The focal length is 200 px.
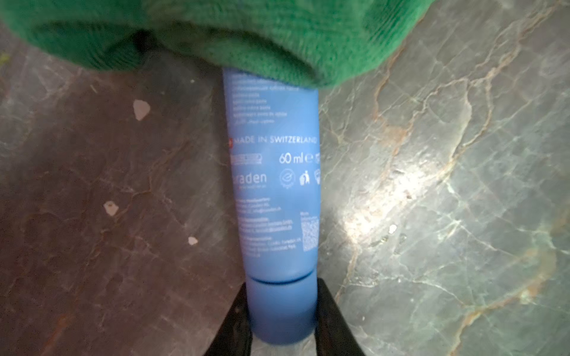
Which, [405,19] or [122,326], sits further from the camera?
[122,326]

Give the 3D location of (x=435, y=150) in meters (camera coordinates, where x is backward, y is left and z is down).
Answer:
(-0.089, -0.068, -0.011)

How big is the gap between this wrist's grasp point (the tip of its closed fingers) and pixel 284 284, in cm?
3.0

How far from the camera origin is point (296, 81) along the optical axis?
2.71 inches

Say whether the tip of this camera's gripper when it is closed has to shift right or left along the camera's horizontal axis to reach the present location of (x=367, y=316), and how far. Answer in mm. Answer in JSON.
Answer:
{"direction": "right", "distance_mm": 41}

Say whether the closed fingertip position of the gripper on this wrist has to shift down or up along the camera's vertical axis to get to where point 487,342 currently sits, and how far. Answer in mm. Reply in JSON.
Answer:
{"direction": "down", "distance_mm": 24}

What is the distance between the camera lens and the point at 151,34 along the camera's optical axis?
0.09 m

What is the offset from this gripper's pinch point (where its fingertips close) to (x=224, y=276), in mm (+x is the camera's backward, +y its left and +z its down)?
(-5, 29, -4)

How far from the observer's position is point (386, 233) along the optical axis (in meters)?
0.09

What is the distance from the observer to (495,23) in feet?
0.27

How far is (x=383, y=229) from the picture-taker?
9.3cm

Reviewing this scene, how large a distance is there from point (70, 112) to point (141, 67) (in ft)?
0.14

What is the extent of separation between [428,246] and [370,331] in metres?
0.05

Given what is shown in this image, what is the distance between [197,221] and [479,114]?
0.14m

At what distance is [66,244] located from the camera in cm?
10.3

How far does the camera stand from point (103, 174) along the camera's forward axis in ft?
0.32

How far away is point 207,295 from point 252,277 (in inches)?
1.79

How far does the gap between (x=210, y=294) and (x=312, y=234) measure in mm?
66

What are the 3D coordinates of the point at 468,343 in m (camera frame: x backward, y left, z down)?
(-0.096, -0.090, 0.075)

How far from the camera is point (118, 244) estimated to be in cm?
10.2

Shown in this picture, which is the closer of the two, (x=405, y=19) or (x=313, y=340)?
(x=405, y=19)

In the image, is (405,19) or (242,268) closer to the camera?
(405,19)

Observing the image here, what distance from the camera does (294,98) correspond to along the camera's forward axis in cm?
7.0

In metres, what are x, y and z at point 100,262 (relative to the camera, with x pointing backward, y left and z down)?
(-0.103, 0.094, 0.042)
